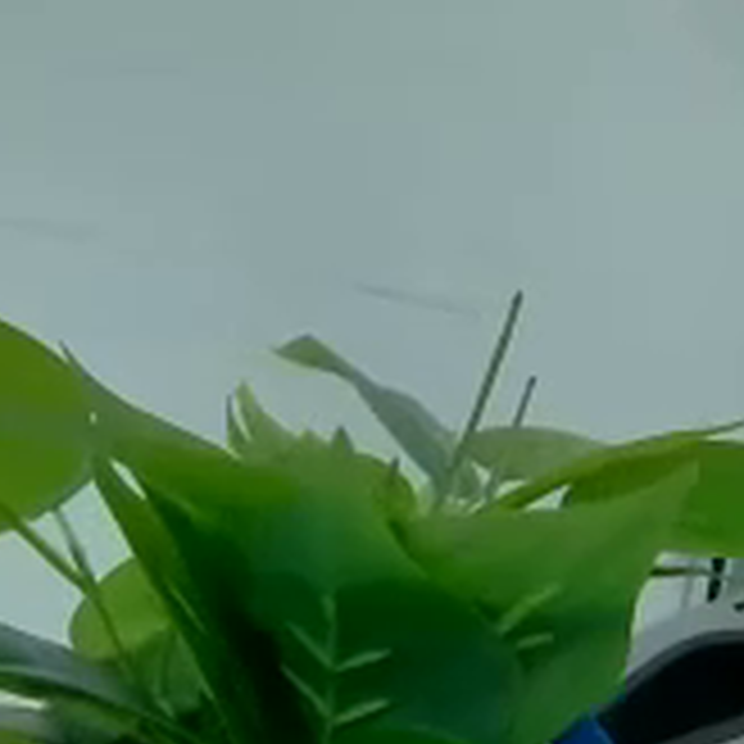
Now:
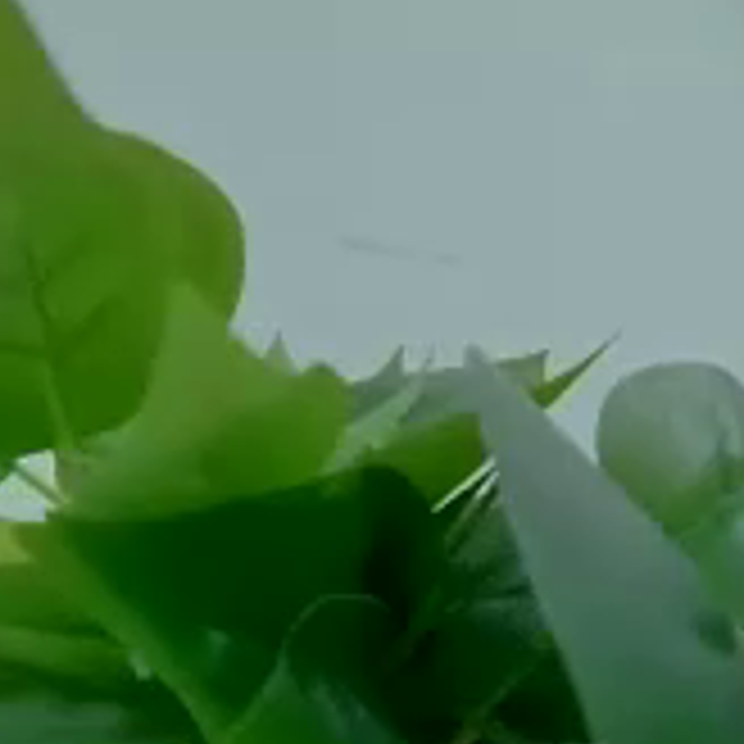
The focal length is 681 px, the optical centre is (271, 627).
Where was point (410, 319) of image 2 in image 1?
[451, 374]
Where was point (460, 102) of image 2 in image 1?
[488, 157]
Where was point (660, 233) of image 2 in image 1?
[679, 288]
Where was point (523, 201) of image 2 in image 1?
[547, 256]
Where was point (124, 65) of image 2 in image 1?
[166, 113]
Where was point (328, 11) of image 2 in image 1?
[364, 66]
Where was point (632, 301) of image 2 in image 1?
[651, 355]
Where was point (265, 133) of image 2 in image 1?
[299, 184]
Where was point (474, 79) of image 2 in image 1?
[502, 135]
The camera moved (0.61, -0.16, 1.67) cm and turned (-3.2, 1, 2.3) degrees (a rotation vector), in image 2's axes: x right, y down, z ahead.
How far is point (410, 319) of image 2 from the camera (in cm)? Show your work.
In image 1: (451, 374)
Lens distortion: too large to triangulate
Estimated depth ≈ 104.0 cm
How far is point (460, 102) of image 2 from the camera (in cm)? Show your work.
In image 1: (488, 157)
Lens distortion: too large to triangulate
Estimated depth ≈ 93.5 cm
